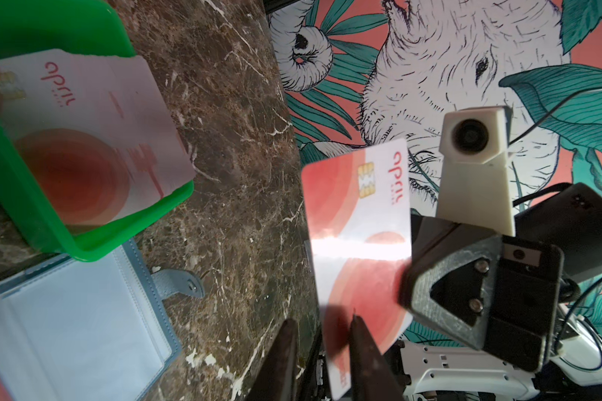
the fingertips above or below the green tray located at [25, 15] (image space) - Below.
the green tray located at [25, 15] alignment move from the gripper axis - 164 mm left, 104 mm up.
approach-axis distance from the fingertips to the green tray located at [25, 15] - 103 mm.
